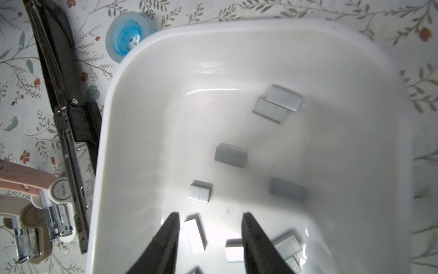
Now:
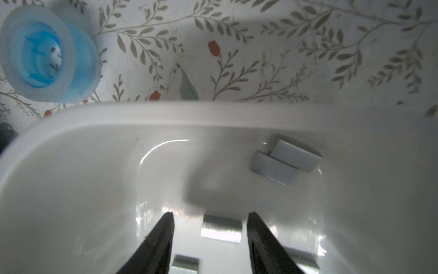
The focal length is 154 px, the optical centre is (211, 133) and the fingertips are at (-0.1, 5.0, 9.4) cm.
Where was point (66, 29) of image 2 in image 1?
[146, 22]
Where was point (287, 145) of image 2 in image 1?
[277, 90]
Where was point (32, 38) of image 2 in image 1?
[124, 30]
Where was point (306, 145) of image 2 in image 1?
[291, 90]
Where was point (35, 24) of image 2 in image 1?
[129, 21]
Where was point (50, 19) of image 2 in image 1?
[138, 18]
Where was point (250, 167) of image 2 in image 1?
[253, 110]
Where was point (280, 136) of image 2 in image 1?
[273, 84]
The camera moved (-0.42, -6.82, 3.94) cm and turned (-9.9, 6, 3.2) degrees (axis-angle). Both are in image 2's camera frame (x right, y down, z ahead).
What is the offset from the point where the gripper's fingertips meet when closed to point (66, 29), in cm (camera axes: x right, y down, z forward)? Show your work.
In image 1: (146, 22)
Lens distortion: small, but non-square pixels can throw off triangulation
Estimated depth ~ 8.8 cm
Right of the camera ~ -8.3 cm
Down from the camera ~ -5.6 cm
Offset = (right, down, depth) - fingertips = (-8.3, -5.6, 8.8) - (-0.1, 5.0, 9.4) = (-8.2, -10.6, -0.6) cm
Between the fingers? no
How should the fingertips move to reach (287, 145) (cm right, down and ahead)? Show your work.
In image 1: (277, 90)
Lens distortion: small
Without the rotation = (277, 90) rotated by (9.9, -6, -3.2) degrees = (259, 59)
Disparity in y = 59 - 145 = -86 px
Pixels from centre = 59 - 133 = -74 px
Depth = (focal length * move down - pixels from centre * move ahead) / disparity = (154 * (-6.82) - (-74) * 3.94) / (-86) = (-1050.28 - (-291.56)) / (-86) = -758.72 / (-86) = 8.8 cm
Right of the camera = (x - centre x) * depth / focal length = (287 - 211) * 8.8 / 154 = 4.3 cm
Down from the camera = (y - centre y) * depth / focal length = (145 - 133) * 8.8 / 154 = 0.7 cm
Offset = (right, down, depth) - fingertips = (4.3, 0.7, 8.8) - (-0.1, 5.0, 9.4) = (4.4, -4.3, -0.6) cm
Between the fingers? no
